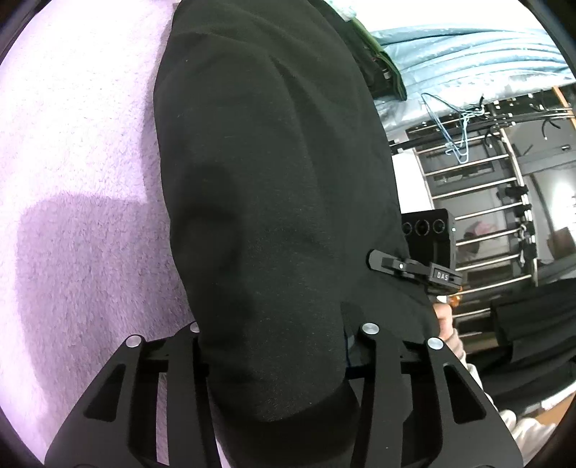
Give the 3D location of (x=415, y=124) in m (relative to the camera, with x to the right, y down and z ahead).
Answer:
(0.608, -0.519, 0.807)

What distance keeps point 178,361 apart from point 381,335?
75mm

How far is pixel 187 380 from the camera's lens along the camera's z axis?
0.172 feet

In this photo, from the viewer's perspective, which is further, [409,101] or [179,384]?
[409,101]

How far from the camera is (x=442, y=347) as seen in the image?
0.197 feet

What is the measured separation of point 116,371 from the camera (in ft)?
0.157

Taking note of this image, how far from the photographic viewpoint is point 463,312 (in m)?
0.933

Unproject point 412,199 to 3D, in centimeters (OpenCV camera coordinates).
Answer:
(63.1, -18.1, 96.1)

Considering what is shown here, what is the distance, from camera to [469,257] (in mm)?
938

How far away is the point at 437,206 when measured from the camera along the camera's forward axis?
3.212 feet

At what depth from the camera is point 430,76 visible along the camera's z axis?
2.258ft

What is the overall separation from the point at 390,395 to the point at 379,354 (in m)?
0.019

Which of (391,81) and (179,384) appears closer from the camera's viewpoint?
(179,384)

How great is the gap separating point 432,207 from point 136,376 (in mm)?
1164

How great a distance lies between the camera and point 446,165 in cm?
92.2

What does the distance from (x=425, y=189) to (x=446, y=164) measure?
0.232 meters

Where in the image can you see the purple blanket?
[79, 151]

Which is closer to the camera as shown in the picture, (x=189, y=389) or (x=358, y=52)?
(x=189, y=389)
